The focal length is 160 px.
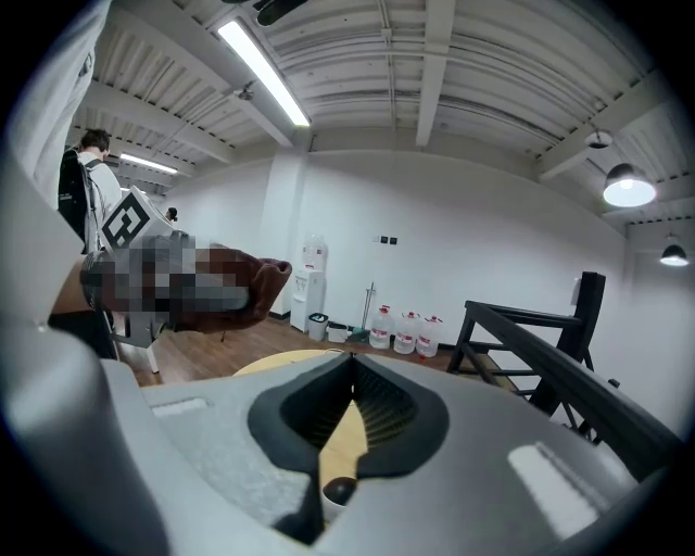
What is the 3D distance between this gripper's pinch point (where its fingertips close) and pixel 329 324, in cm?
213.5

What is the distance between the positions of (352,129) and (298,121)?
932mm

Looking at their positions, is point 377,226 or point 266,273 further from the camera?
point 377,226

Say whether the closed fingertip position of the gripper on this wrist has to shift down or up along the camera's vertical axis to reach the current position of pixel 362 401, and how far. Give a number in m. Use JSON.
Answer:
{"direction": "down", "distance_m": 0.035}

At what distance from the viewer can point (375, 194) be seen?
1914 millimetres

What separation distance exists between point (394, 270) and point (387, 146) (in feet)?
5.263

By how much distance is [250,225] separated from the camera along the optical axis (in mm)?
2252

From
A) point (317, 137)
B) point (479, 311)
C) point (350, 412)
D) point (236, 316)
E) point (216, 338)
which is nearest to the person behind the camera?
point (236, 316)

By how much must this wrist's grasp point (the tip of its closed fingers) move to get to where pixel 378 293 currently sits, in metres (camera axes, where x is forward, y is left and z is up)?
(1.916, -0.327, -0.260)

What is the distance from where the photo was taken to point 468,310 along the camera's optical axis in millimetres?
651

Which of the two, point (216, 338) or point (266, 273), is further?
point (216, 338)

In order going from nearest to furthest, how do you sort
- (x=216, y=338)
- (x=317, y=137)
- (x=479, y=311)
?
(x=479, y=311) < (x=216, y=338) < (x=317, y=137)

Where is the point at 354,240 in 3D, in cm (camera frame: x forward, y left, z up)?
(201.5, -2.3, 34.7)

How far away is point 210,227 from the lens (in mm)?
2463

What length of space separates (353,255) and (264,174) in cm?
186.9

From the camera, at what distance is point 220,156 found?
2149 millimetres

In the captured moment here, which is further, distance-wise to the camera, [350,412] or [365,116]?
[365,116]

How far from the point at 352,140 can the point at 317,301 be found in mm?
2213

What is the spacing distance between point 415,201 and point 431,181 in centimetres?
33.2

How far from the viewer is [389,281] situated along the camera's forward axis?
1985 mm

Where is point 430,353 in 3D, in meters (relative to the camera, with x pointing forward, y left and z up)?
(1.794, -0.958, -1.048)

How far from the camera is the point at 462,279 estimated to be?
1794 millimetres

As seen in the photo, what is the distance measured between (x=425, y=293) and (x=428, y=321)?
1.120 feet

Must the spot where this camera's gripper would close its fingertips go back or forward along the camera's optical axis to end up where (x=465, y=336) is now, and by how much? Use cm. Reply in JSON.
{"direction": "forward", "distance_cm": 51.6}

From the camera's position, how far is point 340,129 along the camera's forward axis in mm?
1902

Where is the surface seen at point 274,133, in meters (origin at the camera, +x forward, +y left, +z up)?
(1.702, 1.042, 1.799)

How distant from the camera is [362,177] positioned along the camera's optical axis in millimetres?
1920
